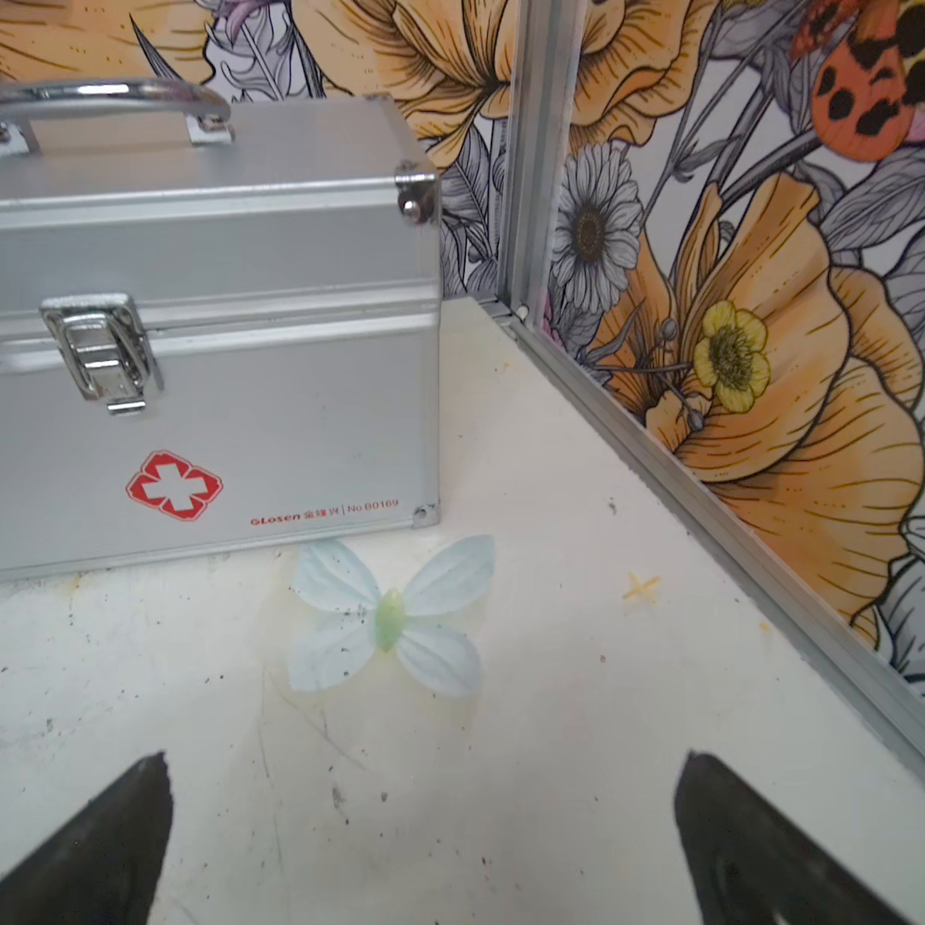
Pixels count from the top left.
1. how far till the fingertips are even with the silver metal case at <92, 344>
Roughly 125 millimetres.
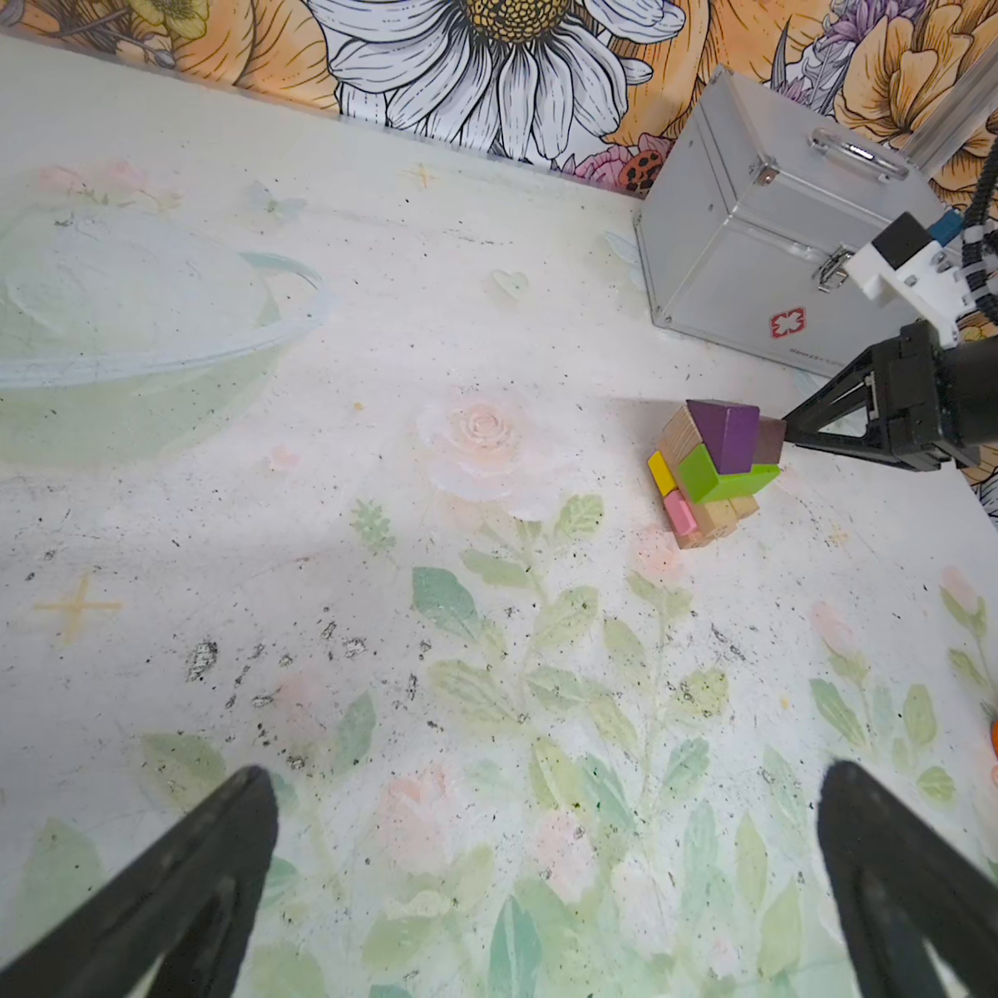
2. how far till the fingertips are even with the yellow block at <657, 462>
Roughly 322 millimetres.
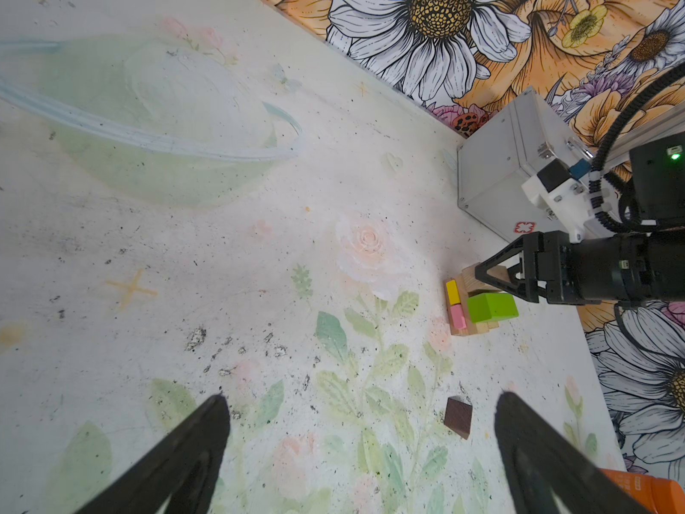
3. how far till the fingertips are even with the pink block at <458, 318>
Roughly 240 millimetres.
